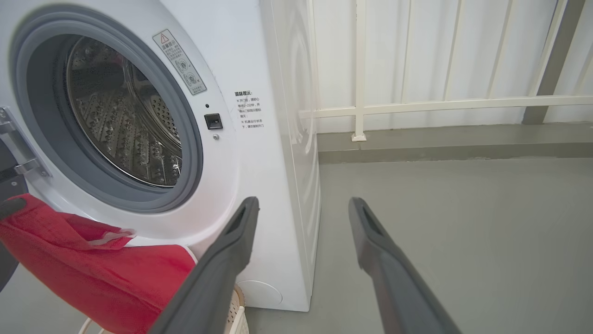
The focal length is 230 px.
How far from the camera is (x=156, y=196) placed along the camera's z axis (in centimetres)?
42.2

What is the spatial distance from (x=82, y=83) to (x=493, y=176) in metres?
1.313

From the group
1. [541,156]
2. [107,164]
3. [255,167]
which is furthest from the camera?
[541,156]

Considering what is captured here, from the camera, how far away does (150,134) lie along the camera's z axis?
27.15 inches

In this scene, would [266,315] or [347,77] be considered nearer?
[266,315]

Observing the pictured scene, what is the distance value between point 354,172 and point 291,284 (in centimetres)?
68.5

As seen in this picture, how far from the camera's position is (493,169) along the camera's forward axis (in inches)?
35.46

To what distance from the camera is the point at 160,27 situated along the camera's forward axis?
0.841 feet

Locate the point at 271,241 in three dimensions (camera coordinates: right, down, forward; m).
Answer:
(-0.041, 0.096, 0.387)

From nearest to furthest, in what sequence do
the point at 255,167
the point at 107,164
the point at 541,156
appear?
the point at 255,167, the point at 107,164, the point at 541,156

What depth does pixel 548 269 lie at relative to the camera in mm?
509

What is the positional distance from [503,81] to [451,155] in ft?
1.334

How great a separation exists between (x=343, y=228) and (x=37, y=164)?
731mm

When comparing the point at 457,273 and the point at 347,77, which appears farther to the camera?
the point at 347,77

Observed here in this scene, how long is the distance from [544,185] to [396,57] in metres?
0.748

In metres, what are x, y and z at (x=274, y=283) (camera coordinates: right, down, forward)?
(-0.041, 0.194, 0.450)

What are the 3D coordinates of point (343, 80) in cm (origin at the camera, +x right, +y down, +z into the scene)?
(23.0, -49.0, 107.6)

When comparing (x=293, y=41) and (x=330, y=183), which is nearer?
(x=293, y=41)

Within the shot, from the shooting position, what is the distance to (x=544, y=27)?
0.847 meters

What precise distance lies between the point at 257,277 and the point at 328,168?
2.388 feet

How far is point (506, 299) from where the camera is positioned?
1.538 feet

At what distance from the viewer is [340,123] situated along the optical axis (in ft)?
3.956

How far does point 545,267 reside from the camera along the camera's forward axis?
0.514 m
